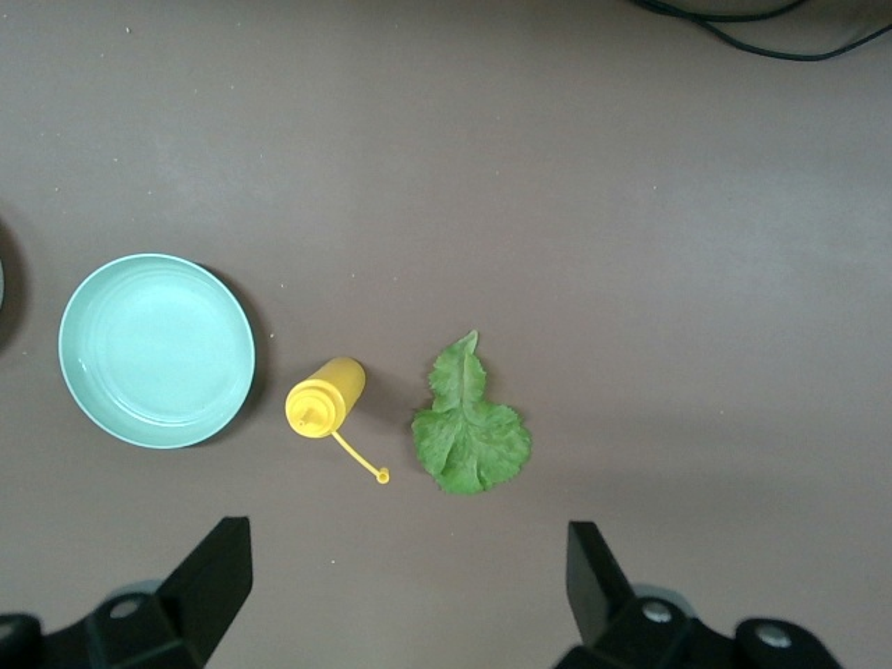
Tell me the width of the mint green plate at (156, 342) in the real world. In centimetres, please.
Approximately 19.7 centimetres

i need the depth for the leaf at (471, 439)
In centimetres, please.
Approximately 56.0 centimetres

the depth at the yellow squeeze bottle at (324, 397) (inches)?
Approximately 16.4 inches

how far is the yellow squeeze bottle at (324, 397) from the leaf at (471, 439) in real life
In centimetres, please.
Approximately 19.6 centimetres

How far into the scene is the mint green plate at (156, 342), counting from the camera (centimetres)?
Approximately 55.8 centimetres

